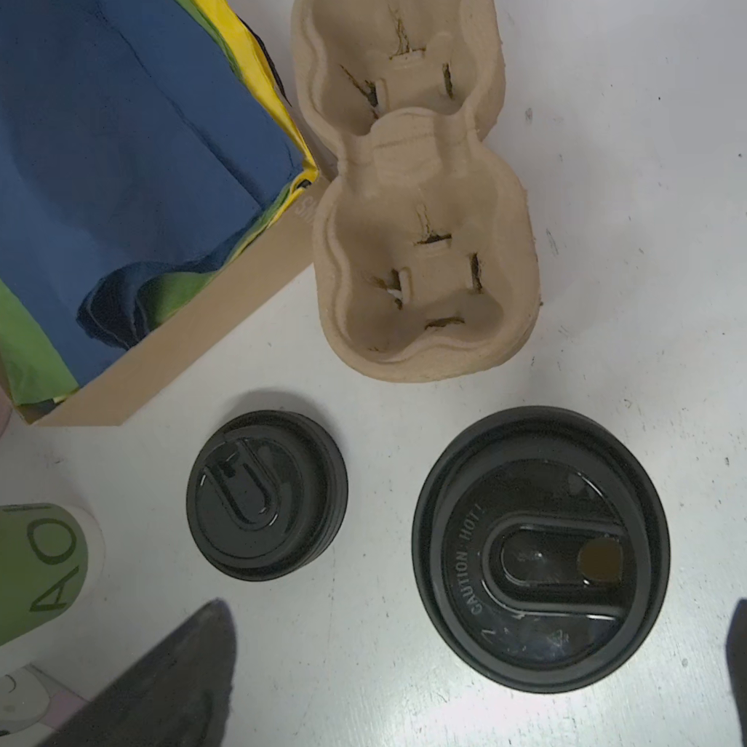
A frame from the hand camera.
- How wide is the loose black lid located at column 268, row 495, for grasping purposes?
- 8.7 centimeters
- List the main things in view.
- Two black lids, a cardboard drink carrier, an open cardboard box with blue, green and yellow material, a green object with dark letters, dark gripper fingers
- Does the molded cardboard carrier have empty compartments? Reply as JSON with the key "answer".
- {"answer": "yes"}
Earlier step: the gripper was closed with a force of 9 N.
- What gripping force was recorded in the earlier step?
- 9 N
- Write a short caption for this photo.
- Two black drink lids sit on a pale surface near a molded cardboard carrier and an open box lined with blue material.
